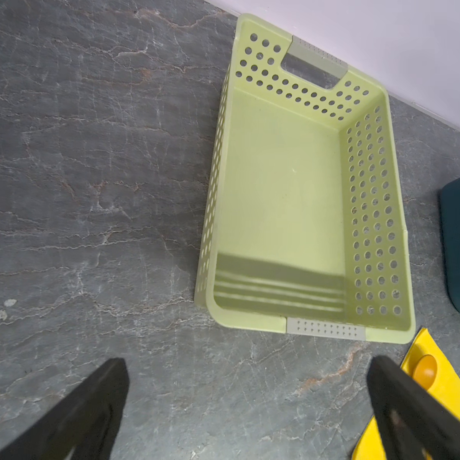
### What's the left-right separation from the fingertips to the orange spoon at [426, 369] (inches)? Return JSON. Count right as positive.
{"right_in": 9.4}

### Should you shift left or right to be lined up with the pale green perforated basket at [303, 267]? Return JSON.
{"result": "right"}

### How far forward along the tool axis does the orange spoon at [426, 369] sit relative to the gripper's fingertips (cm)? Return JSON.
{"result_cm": 15.7}

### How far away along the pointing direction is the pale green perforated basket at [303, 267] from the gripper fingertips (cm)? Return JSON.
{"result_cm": 19.9}

